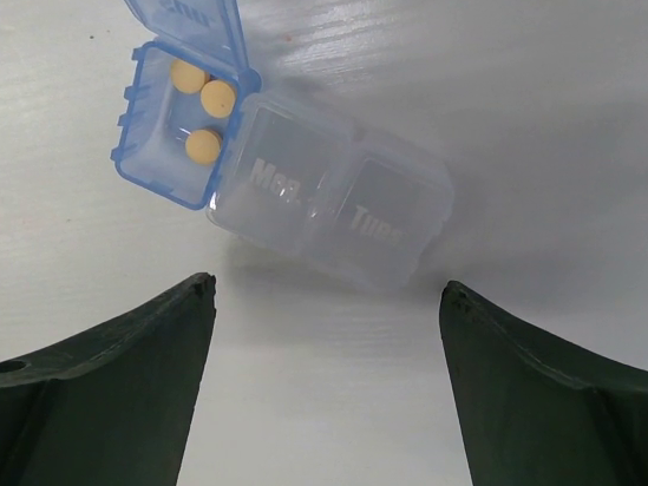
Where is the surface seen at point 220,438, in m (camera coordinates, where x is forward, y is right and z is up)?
(0.205, -0.046, -0.086)

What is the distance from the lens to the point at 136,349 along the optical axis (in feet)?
0.316

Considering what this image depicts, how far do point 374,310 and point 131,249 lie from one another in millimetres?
88

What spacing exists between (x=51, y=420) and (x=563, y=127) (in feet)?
0.430

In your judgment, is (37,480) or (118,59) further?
(118,59)

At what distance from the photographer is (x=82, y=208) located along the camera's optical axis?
15.8 cm

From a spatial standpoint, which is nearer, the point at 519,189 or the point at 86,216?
the point at 519,189

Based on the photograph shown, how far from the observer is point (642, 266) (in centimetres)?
13.8

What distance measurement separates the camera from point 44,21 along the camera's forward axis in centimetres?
12.9

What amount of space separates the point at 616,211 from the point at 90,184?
0.538 ft

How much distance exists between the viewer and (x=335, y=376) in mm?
178

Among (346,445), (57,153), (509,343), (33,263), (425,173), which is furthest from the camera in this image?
(346,445)

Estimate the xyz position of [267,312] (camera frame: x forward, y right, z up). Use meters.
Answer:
(0.167, -0.020, -0.025)

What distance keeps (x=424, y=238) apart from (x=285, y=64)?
6.1cm

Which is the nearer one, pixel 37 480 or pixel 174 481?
pixel 37 480

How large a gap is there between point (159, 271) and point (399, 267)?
0.290ft

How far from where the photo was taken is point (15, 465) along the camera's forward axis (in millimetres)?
64

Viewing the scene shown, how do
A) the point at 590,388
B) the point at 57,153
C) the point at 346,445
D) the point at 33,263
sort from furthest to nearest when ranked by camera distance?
the point at 346,445 > the point at 33,263 > the point at 57,153 > the point at 590,388

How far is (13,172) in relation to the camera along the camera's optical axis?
0.155 m

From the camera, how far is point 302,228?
0.125m

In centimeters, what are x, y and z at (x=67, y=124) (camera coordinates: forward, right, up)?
(14.4, -8.0, 3.7)

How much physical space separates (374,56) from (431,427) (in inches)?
5.55

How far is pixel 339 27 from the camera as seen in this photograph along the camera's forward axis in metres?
0.119
